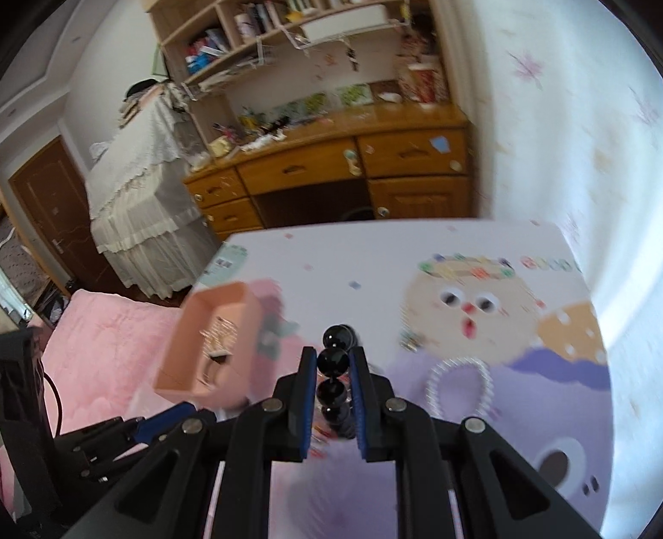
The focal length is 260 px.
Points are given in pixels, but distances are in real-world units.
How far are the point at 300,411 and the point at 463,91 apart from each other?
3.034 ft

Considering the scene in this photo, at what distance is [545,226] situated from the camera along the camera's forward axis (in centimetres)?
32.2

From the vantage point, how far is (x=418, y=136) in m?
0.67

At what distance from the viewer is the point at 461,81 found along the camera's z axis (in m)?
0.60

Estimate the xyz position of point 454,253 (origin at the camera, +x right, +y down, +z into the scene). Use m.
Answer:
(0.175, -0.025, 0.343)

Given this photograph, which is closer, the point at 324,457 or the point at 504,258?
the point at 324,457

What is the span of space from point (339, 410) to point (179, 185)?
4.550 feet

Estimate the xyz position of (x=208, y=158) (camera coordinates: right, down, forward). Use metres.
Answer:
(-0.567, -0.522, 1.043)

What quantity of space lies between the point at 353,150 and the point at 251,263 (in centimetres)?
51.9

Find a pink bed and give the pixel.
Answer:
[96,333]

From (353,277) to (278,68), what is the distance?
1.28 metres

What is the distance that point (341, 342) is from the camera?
0.13 meters

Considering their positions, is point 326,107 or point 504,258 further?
point 326,107

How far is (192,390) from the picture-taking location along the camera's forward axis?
29.9cm

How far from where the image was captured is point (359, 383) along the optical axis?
0.09 m

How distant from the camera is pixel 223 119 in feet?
3.95

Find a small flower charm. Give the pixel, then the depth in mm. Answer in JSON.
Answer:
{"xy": [410, 340], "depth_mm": 272}

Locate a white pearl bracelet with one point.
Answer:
(457,386)

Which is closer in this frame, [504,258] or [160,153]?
[504,258]

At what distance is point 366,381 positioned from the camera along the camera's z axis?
8.7 cm

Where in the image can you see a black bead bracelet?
[332, 360]
